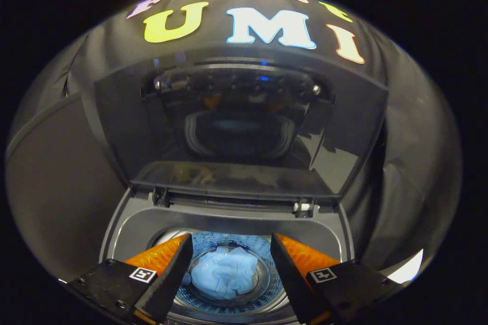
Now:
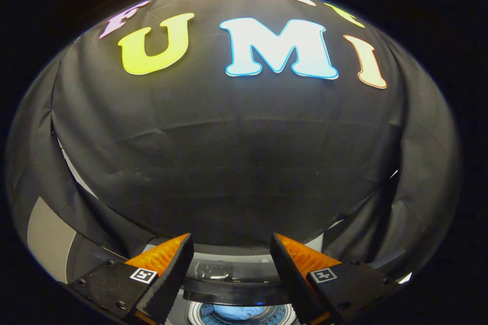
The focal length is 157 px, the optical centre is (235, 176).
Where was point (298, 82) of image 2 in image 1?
[283, 49]
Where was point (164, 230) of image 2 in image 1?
hidden
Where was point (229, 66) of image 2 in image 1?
[229, 38]
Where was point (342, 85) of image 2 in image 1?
[321, 55]
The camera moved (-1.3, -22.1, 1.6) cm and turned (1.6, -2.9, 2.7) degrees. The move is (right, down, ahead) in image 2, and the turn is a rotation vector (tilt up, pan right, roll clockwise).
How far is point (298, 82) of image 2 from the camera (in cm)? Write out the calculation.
In image 1: (283, 49)
Lens distortion: too large to triangulate
Depth by eye: about 36.1 cm
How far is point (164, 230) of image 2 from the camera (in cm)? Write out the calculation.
In image 1: hidden, so can't triangulate
Depth by eye: about 91.4 cm
